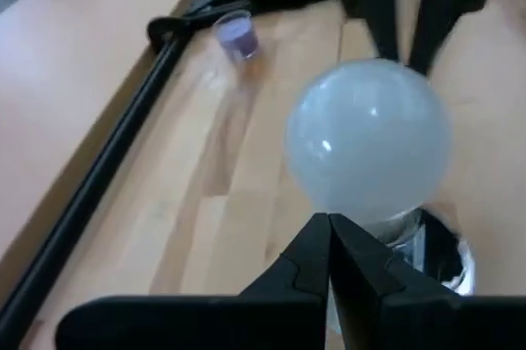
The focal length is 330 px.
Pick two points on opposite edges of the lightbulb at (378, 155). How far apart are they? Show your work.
Physical size: about 6.0 cm
Opposite edges: (324, 74), (413, 207)
Size in pixels = sqrt((413 - 324)^2 + (207 - 74)^2) = 160 px
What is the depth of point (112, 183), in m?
0.35
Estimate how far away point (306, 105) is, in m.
0.12
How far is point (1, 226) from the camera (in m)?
0.34
